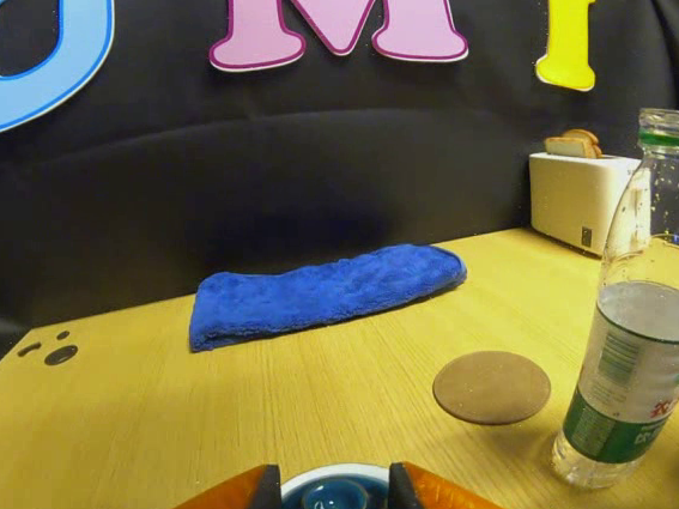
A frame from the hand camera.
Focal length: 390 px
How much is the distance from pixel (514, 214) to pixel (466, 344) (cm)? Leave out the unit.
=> 38.0
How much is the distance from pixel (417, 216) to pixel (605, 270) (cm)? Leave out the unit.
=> 42.7
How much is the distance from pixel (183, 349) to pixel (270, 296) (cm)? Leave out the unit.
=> 13.4
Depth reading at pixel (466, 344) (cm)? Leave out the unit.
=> 33.5
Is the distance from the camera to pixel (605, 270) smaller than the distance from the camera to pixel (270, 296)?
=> yes
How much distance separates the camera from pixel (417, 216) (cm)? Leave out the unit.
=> 56.8
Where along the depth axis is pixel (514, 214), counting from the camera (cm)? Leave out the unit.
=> 61.6
